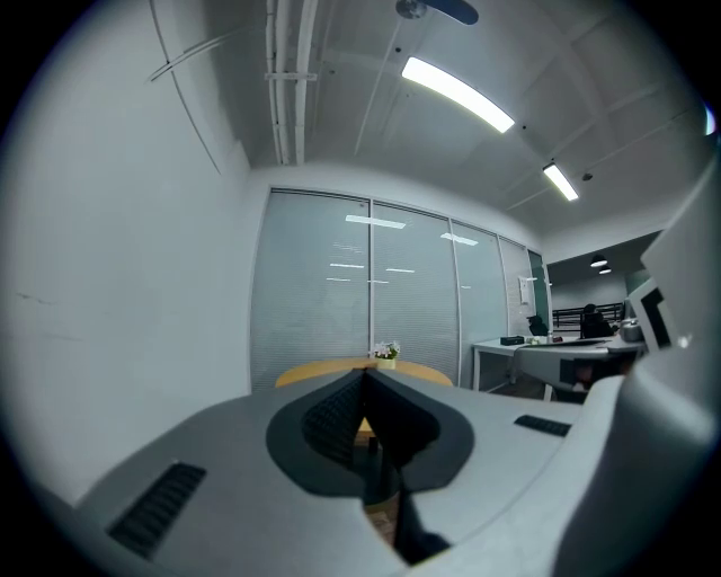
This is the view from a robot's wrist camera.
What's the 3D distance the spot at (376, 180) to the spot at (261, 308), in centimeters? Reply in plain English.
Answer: The actual distance between the spot at (376, 180) and the spot at (261, 308) is close to 179.0 centimeters.
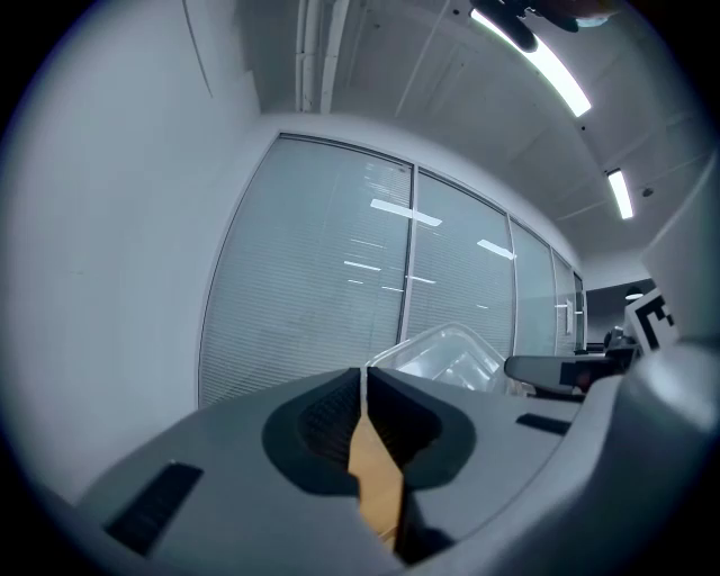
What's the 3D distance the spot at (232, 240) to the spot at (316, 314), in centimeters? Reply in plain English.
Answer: The actual distance between the spot at (232, 240) and the spot at (316, 314) is close to 62.0 centimeters.
